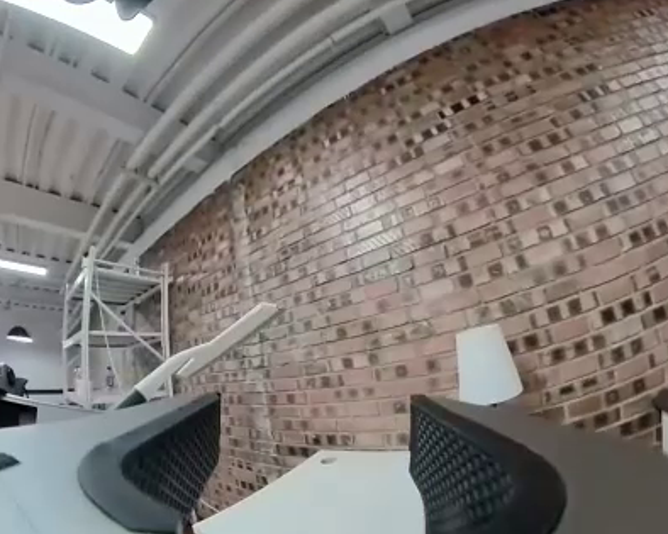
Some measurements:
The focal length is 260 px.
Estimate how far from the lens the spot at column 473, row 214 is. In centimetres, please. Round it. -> 83
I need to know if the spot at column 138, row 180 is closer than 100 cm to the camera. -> No
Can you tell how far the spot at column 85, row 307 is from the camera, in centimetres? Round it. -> 115
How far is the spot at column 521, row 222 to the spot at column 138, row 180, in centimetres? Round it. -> 233
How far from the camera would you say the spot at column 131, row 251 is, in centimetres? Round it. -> 246
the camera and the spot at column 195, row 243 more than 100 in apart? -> No
